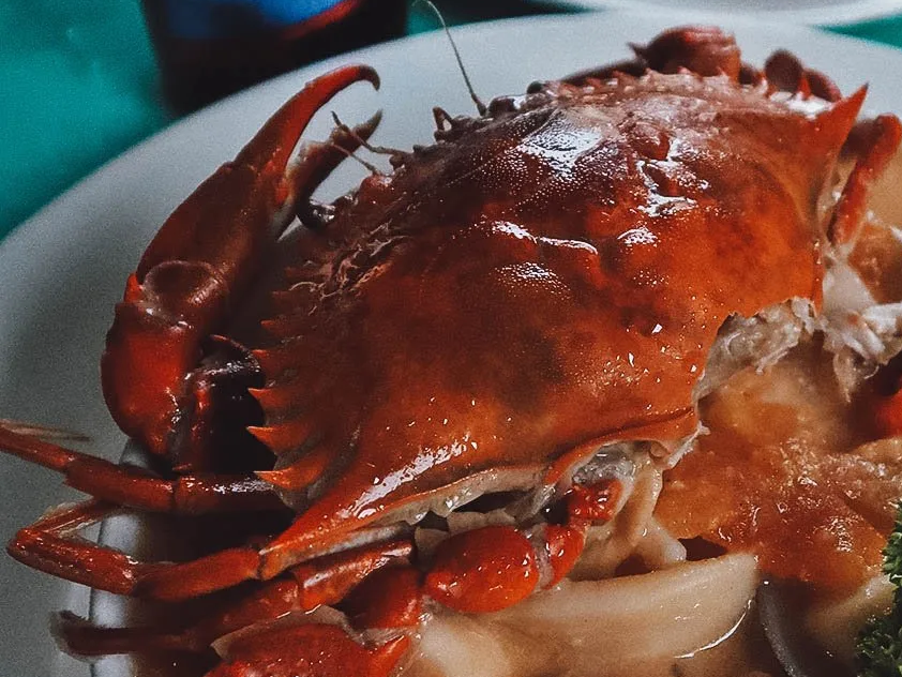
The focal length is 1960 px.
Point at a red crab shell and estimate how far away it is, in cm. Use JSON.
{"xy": [539, 291], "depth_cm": 29.9}
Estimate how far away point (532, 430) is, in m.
0.298
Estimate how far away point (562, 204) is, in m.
0.306
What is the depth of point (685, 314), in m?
0.308
